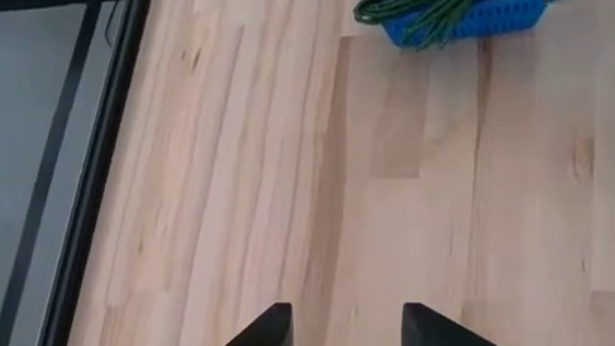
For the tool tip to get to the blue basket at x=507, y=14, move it 0.157m right, 0.098m up and 0.351m forward.
